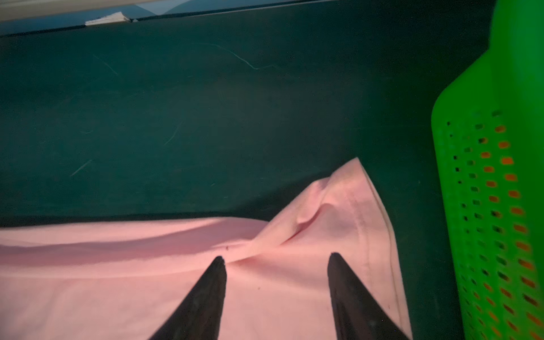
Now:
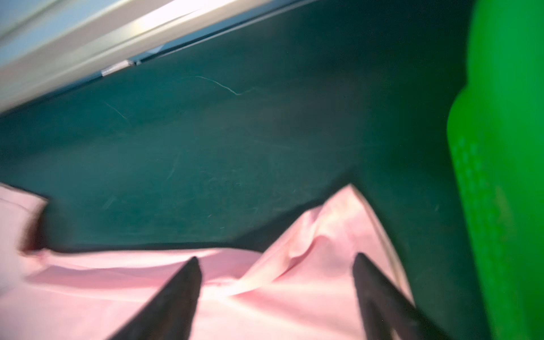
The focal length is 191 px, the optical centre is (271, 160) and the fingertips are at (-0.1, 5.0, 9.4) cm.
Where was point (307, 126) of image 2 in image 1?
[319, 106]
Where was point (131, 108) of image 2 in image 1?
[128, 65]
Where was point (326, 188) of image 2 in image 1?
[332, 162]
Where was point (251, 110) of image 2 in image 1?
[267, 85]
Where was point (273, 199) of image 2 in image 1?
[282, 170]
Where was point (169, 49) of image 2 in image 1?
[176, 14]
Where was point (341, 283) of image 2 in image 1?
[345, 243]
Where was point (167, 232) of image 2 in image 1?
[159, 201]
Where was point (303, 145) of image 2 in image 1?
[314, 123]
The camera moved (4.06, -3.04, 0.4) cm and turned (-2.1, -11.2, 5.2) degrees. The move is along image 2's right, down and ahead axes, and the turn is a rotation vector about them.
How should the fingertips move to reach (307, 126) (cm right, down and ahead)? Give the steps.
Match in image 1: (319, 106)
Lens distortion: small
Without the rotation = (319, 106) rotated by (2.1, 11.2, -5.2) degrees = (356, 88)
Shift in x = 356 - 307 = 49 px
Pixels from centre = 356 - 271 = 85 px
Depth = (focal length * move right - pixels from centre * move ahead) / shift = (191 * 4.06 - 85 * 0.4) / 49 = (775.46 - 34) / 49 = 741.46 / 49 = 15.1 cm
Right of the camera ~ 2.8 cm
Down from the camera ~ -2.5 cm
Offset = (right, down, depth) - fingertips = (2.8, -2.5, 15.1) - (-0.1, 5.0, 9.4) = (2.9, -7.5, 5.7) cm
Between the fingers? no
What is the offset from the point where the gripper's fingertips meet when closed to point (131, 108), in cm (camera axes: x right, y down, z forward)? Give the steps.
Match in image 1: (128, 65)
Lens distortion: small
Without the rotation = (128, 65) rotated by (2.1, 11.2, -5.2) degrees = (170, 78)
Shift in x = 170 - 131 = 39 px
Pixels from centre = 170 - 271 = -101 px
Depth = (focal length * move right - pixels from centre * move ahead) / shift = (191 * 4.06 - (-101) * 0.4) / 39 = (775.46 - (-40.4)) / 39 = 815.86 / 39 = 20.9 cm
Right of the camera ~ -15.4 cm
Down from the camera ~ -5.3 cm
Offset = (right, down, depth) - fingertips = (-15.4, -5.3, 20.9) - (-0.1, 5.0, 9.4) = (-15.3, -10.3, 11.5) cm
Between the fingers? no
